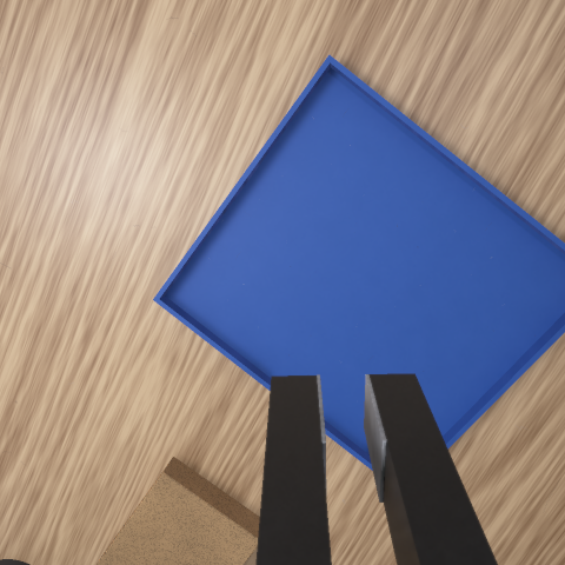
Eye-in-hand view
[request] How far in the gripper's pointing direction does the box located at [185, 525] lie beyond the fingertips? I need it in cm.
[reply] 19.2 cm ahead.
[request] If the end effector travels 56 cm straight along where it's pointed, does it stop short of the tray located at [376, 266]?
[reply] No
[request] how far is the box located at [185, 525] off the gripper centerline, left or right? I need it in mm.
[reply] Close to 100 mm to the left.
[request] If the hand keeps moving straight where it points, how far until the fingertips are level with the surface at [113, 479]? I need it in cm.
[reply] 22.8 cm forward.
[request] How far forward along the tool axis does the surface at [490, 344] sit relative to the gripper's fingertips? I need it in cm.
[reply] 21.9 cm or so.
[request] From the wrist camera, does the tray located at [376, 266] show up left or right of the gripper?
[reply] Confirmed: right.
